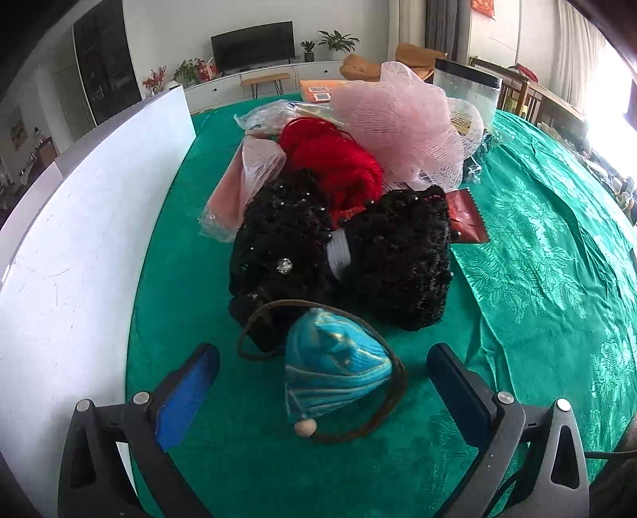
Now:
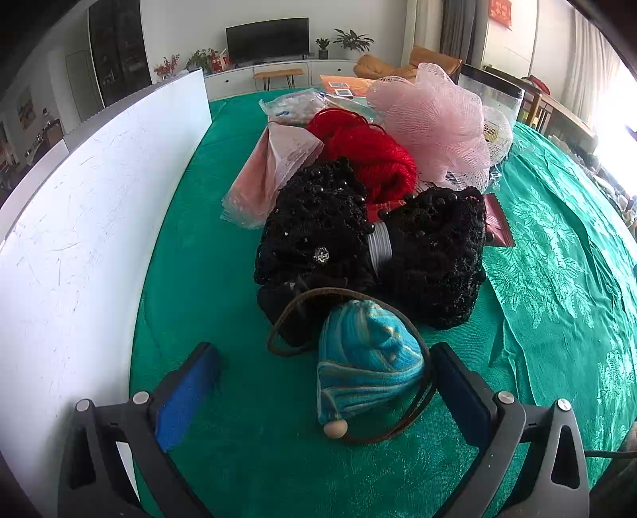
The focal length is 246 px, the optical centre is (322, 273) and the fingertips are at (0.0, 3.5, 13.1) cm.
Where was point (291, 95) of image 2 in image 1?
[264, 107]
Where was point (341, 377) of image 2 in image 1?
[302, 379]
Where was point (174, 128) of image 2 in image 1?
[157, 148]
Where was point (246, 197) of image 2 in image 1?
[222, 212]
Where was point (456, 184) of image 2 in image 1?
[429, 182]
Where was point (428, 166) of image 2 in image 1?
[398, 166]
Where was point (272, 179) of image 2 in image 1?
[243, 194]
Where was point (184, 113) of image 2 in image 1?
[166, 133]
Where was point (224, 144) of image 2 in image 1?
[205, 158]
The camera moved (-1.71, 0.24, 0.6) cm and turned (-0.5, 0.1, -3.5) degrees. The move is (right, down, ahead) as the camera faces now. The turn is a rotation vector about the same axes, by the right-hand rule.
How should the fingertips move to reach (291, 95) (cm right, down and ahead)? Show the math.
In image 1: (264, 107)
Lens distortion: too large to triangulate
Depth by eye ~ 17.3 cm
Right of the camera ~ -2.7 cm
Down from the camera ~ -15.6 cm
From the fingertips = (right, down, depth) - fingertips = (-2.7, -15.6, 17.3) - (0.0, 3.5, 13.1) = (-2.7, -19.1, 4.2) cm
If I closed now, would that point be between the fingertips? no
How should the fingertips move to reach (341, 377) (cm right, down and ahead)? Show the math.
In image 1: (302, 379)
Lens distortion: small
Corrected for the turn = (302, 379) rotated by (0.5, -0.1, 3.5) degrees = (295, 375)
Shift in x = 295 - 341 = -46 px
Pixels from centre = 295 - 322 = -27 px
Depth = (focal length * move right - pixels from centre * move ahead) / shift = (246 * (-1.71) - (-27) * 0.6) / (-46) = (-420.66 - (-16.2)) / (-46) = -404.46 / (-46) = 8.8 cm
Right of the camera ~ 0.7 cm
Down from the camera ~ 4.0 cm
From the fingertips = (right, down, depth) - fingertips = (0.7, 4.0, 8.8) - (0.0, 3.5, 13.1) = (0.7, 0.5, -4.3) cm
If I closed now, would that point be between the fingertips? maybe
